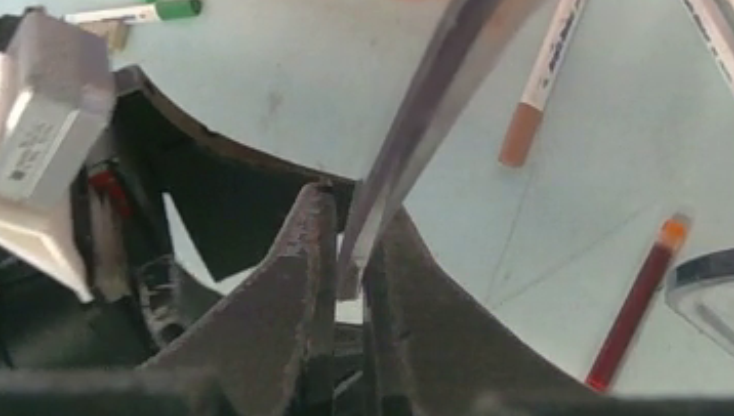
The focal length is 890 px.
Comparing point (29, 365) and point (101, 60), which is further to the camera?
point (29, 365)

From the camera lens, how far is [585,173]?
0.420 m

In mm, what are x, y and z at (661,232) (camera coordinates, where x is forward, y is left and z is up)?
(395, -130, -10)

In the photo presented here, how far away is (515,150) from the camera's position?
43.5cm

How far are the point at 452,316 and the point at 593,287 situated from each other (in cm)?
32.7

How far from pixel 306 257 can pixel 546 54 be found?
34.9 cm

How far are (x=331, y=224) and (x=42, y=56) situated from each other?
13.3 centimetres

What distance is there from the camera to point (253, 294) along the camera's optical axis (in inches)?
3.90

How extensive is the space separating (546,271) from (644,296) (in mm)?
48

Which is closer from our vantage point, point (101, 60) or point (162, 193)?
point (101, 60)

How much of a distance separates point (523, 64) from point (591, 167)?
6.7 centimetres

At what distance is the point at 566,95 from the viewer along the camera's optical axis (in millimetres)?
434

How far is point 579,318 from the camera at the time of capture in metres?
0.406

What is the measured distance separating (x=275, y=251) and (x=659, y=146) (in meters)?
0.327

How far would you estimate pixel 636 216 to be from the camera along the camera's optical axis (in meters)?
0.404

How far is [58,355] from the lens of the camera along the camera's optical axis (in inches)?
10.65

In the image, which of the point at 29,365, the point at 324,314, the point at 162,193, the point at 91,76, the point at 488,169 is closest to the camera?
the point at 324,314

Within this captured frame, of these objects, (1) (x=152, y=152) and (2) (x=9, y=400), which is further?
(1) (x=152, y=152)

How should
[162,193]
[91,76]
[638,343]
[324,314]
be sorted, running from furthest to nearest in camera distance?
[638,343]
[162,193]
[91,76]
[324,314]

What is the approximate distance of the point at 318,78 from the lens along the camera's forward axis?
51.1cm

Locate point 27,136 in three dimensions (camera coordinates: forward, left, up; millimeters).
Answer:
(222, 86, 18)

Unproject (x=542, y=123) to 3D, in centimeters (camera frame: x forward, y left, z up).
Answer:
(43.7, -8.7, 4.2)

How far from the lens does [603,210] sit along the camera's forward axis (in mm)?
411
